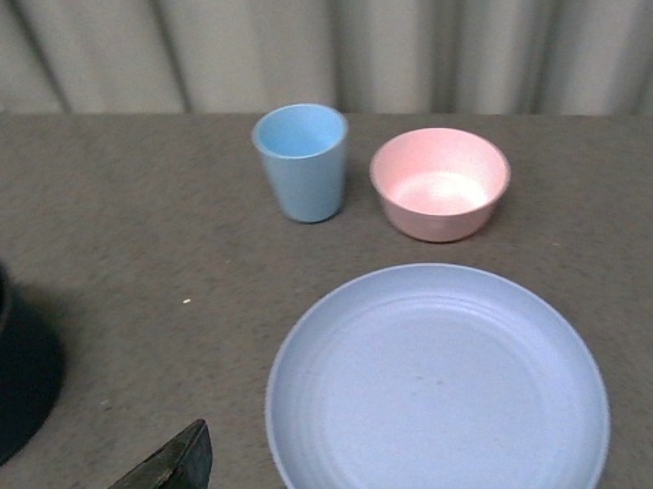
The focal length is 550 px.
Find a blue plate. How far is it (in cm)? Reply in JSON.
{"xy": [437, 412], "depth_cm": 37.6}
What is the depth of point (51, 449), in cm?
37.9
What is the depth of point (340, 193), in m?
0.50
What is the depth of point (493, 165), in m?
0.50
